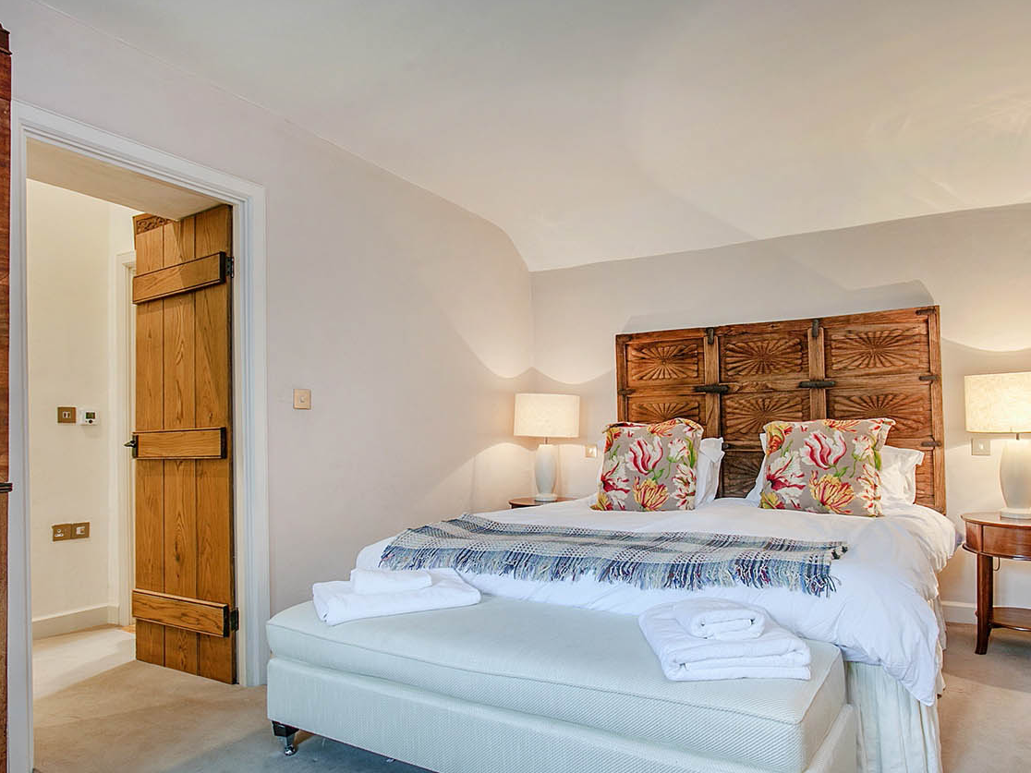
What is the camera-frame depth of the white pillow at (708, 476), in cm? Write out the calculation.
Opposite edges: (714, 437), (702, 505)
Physical size across the line of sight: about 38.8 cm
Size in pixels = sqrt((714 - 702)^2 + (505 - 437)^2) = 69 px
Focal length: about 680 px
Depth = focal length * physical size / size in pixels = 680 * 38.8 / 69 = 382.4 cm
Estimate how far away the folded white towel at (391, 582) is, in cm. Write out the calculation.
Opposite edges: (349, 581), (433, 581)
Physical size across the line of sight: about 27.3 cm
Size in pixels = 433 - 349 = 84 px
Depth = focal length * physical size / size in pixels = 680 * 27.3 / 84 = 221.0 cm
